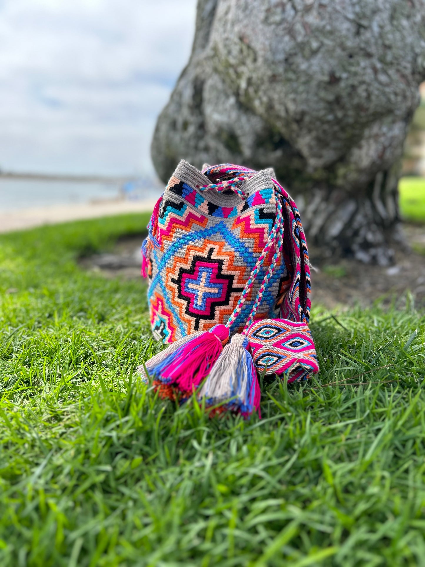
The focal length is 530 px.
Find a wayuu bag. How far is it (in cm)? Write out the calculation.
Position in the image: (227, 287)
Edges: (223, 164), (231, 409)
Apparent size = √((231 - 223)² + (409 - 164)²) = 245 px
True size ≈ 37.8 cm
Distance = focal length × true size / apparent size = 530 × 37.8 / 245 = 81.8 cm
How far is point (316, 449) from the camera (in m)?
0.609
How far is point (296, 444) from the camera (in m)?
0.625
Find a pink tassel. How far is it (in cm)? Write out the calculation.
Position in the image: (190, 362)
Edges: (157, 388), (228, 330)
Apparent size = √((228 - 157)² + (388 - 330)²) = 92 px
True size ≈ 12.4 cm
Distance = focal length × true size / apparent size = 530 × 12.4 / 92 = 71.4 cm
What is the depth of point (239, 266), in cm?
80.5
